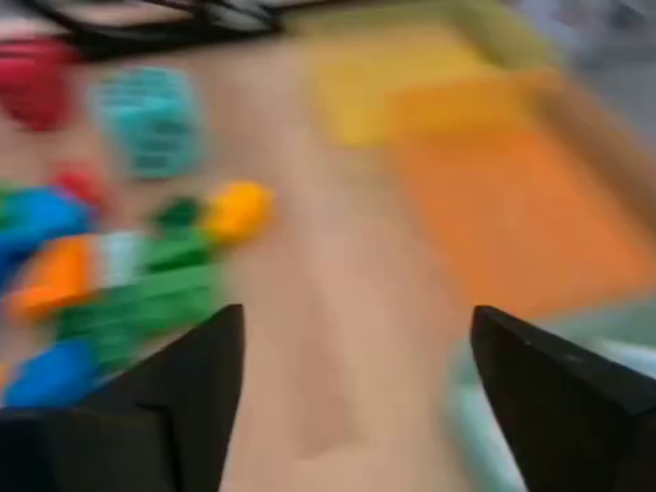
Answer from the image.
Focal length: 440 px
Depth order question: does the point at (x=551, y=170) come after the point at (x=600, y=358) going away from the camera?
yep
How far is the point at (x=377, y=125) from where the picture was taken in cm? Don't use digits.
forty-six centimetres
Say how far the point at (x=551, y=170) is from the point at (x=648, y=347). [cm] Don't use digits.
twenty centimetres
What's the camera's distance to the point at (x=77, y=334) in cm? Don't use digits.
thirty-two centimetres
